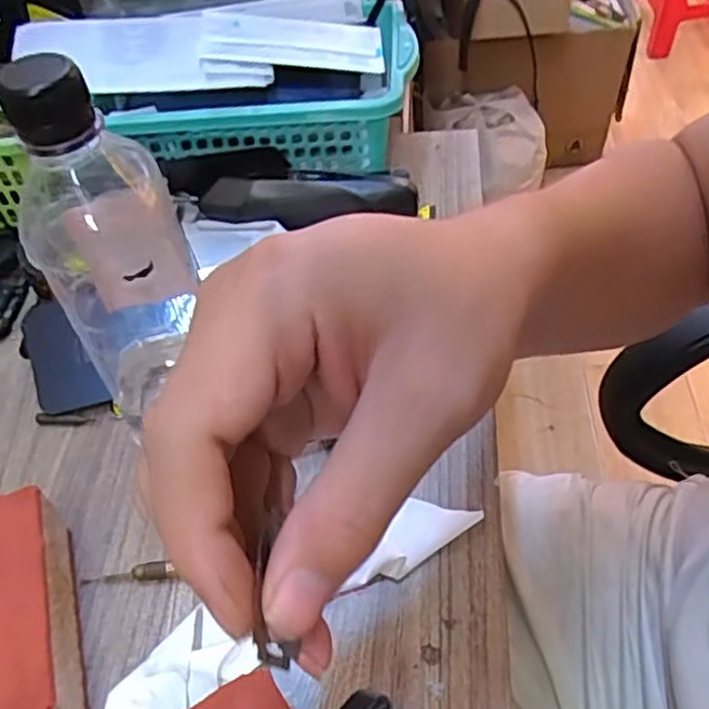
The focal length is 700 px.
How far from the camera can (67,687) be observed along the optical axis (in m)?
0.272

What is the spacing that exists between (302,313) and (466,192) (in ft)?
1.241

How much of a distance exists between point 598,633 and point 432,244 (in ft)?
1.170

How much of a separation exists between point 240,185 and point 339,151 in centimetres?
7.6

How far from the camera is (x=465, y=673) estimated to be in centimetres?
28.5

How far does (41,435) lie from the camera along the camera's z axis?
0.404m

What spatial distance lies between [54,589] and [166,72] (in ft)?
1.146

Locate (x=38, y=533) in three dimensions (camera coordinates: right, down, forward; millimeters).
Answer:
(-146, 86, 313)

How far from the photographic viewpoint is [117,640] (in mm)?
311

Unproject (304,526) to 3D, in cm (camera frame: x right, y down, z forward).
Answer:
(-1.3, 4.4, 16.7)

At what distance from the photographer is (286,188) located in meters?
0.476

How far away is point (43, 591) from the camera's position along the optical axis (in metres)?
0.291

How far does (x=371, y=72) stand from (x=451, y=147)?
0.262 ft

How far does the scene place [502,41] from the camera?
1458 millimetres

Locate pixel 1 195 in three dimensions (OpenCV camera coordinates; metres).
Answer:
(-0.244, -0.101, 0.513)

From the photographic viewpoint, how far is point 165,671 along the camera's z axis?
11.27 inches

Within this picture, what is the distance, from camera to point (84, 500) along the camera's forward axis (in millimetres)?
370
